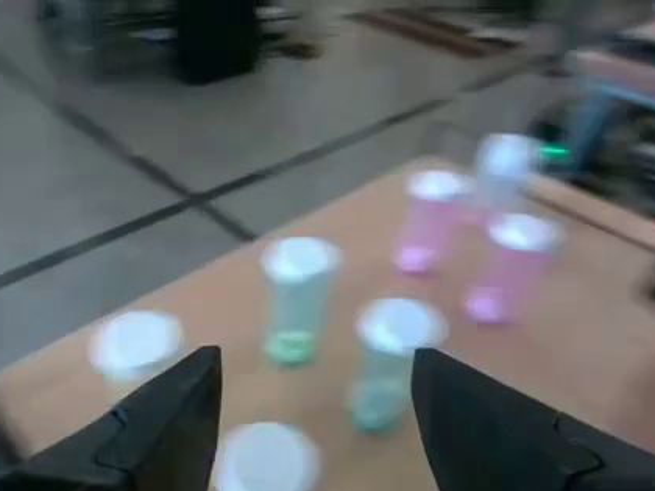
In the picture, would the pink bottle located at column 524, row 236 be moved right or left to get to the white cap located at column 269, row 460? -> left
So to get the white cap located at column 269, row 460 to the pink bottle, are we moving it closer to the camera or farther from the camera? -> farther
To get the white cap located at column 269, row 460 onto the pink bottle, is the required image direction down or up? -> up
